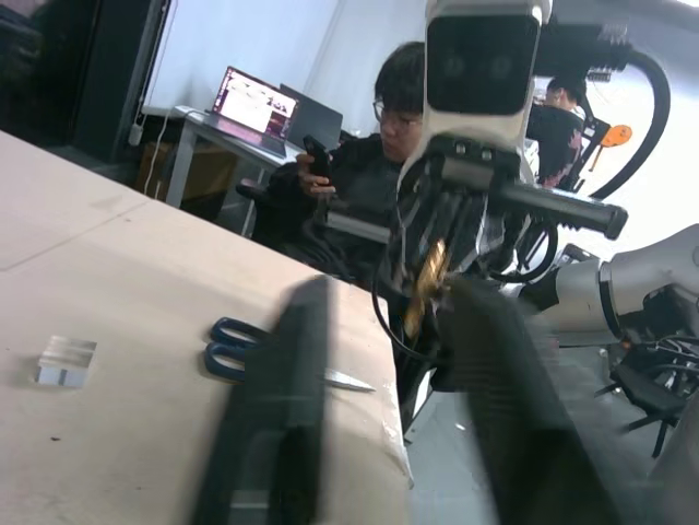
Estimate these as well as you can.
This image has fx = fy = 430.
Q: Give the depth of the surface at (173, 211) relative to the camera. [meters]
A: About 0.619 meters.
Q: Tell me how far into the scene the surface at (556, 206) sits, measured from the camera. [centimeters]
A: About 16.3 centimeters.
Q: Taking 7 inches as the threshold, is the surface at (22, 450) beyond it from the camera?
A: Yep.
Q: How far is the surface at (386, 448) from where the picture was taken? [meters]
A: About 0.379 meters.
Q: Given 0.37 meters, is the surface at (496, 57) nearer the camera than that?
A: Yep.
